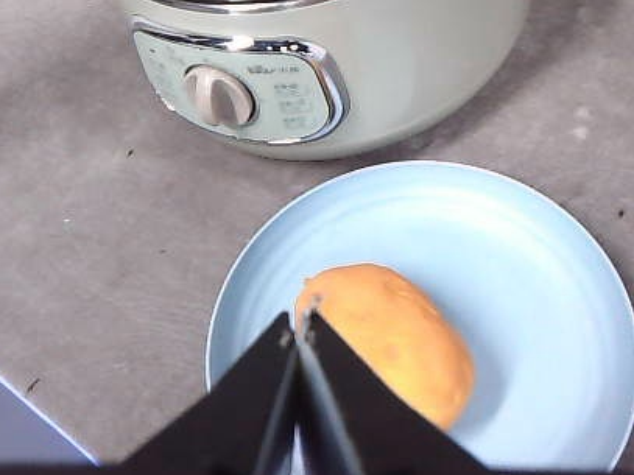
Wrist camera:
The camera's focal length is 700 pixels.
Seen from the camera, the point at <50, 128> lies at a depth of 0.493 metres.
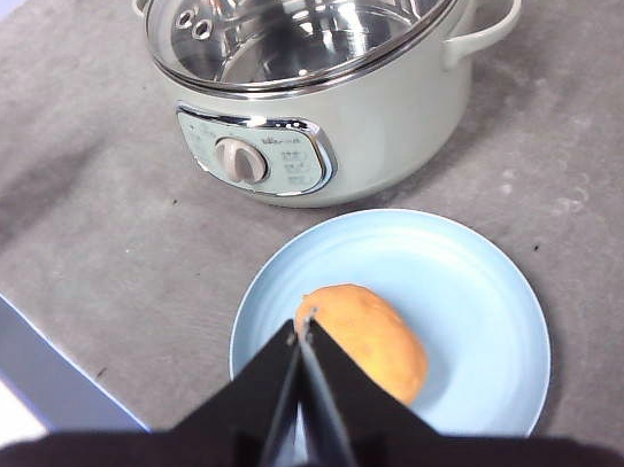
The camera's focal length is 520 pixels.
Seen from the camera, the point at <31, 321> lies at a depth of 0.431 metres.
